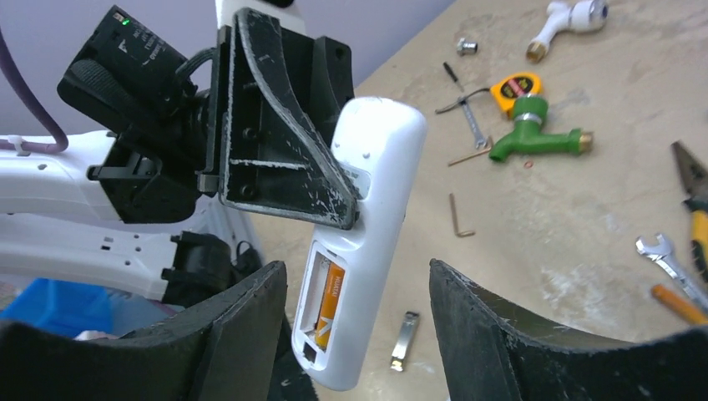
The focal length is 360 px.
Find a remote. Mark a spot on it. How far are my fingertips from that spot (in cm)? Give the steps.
Where the fingertips would meet: at (356, 269), depth ≈ 14.8 cm
Remote: at (376, 184), depth ≈ 14.7 cm
Ahead = object depth - fingertip depth = 14.7 - 14.8 = -0.1 cm
Right of the fingertips ≈ 0.8 cm
Down from the fingertips ≈ -3.5 cm
Distance = sqrt(ahead^2 + right^2 + down^2) = sqrt((-0.1)^2 + 0.8^2 + (-3.5)^2) = 3.6 cm
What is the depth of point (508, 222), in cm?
39.3
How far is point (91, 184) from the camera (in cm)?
27.3
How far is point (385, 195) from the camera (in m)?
0.149
